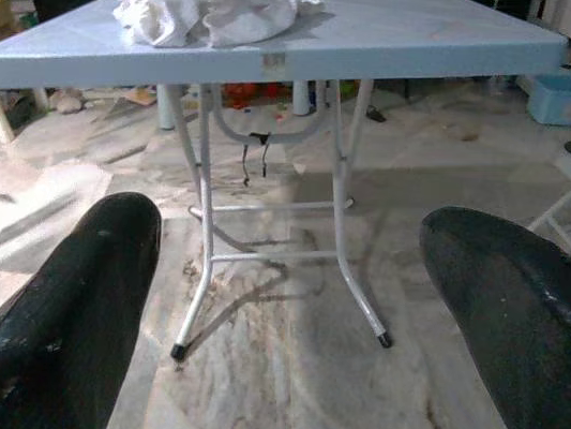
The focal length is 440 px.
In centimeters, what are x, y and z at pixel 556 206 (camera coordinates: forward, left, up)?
(114.1, -69.1, 2.1)

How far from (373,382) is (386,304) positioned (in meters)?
0.225

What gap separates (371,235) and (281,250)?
0.915ft

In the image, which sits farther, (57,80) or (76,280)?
(57,80)

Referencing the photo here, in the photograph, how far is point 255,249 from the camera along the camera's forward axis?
4.309ft

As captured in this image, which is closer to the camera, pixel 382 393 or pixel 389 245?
pixel 382 393

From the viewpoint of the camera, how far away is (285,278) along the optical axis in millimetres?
1215

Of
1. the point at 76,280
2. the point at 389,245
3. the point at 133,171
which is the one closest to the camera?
the point at 76,280

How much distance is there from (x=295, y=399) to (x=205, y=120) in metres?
0.649

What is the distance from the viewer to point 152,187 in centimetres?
161.8

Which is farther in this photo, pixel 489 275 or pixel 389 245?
pixel 389 245

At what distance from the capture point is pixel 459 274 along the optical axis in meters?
0.089

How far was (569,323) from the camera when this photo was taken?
0.062 meters

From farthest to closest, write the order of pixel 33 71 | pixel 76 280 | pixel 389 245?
1. pixel 389 245
2. pixel 33 71
3. pixel 76 280

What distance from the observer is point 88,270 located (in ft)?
0.223

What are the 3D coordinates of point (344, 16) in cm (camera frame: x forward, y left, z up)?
(68.4, -9.2, 31.2)

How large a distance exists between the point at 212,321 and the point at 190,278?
0.574ft

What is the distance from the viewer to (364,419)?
0.901 metres

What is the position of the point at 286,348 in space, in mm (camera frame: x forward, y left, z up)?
(1035, -1, -311)

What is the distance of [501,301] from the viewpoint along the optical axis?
7.4 cm

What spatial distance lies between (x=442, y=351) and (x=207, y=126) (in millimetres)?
750

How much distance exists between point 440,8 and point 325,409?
2.602 feet

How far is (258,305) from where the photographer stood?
1139 mm
